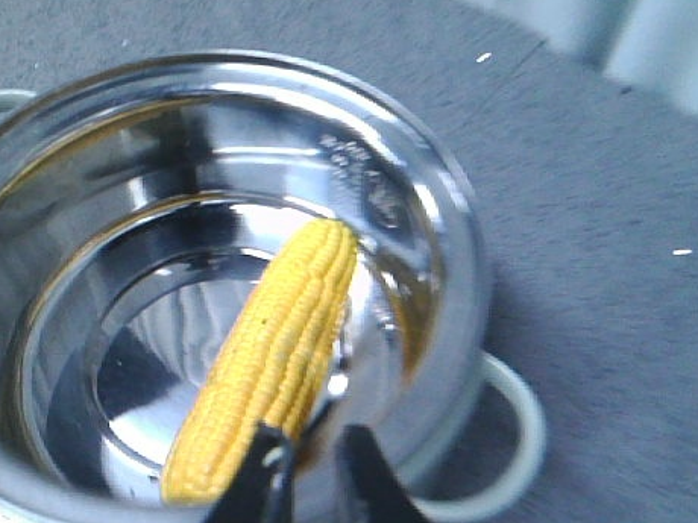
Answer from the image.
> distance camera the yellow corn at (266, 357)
Roughly 31.2 cm.
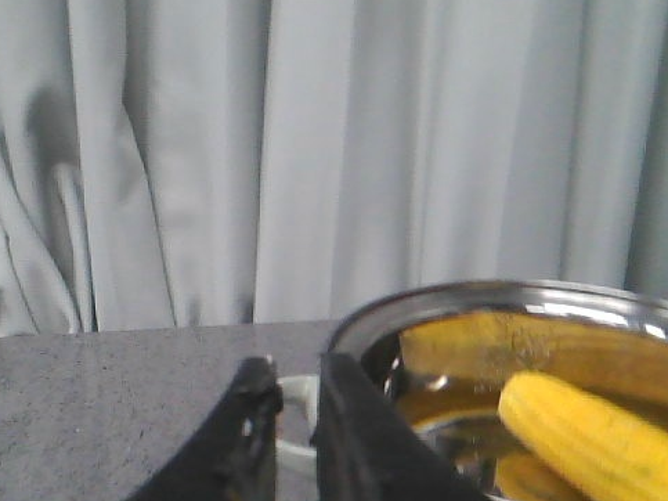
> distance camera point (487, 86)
Roughly 65.8 cm.
